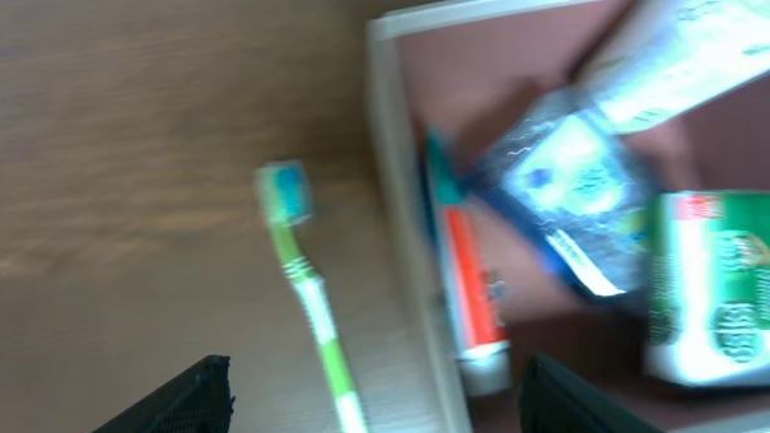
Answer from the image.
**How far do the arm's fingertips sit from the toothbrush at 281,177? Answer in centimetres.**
17.7

